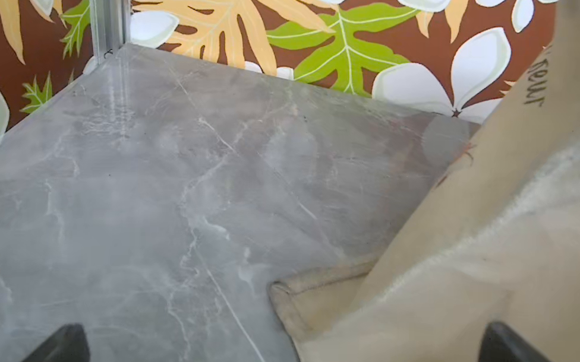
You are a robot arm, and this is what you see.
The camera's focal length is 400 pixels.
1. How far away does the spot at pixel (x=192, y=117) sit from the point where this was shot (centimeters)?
39.9 cm
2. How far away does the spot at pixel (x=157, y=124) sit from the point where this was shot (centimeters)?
38.0 cm
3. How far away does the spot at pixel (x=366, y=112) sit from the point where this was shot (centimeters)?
46.8 cm
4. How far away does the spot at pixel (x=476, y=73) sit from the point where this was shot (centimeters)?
50.6 cm
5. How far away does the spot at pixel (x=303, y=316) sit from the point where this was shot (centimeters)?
26.3 cm
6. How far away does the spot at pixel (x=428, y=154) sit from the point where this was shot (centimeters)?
42.6 cm
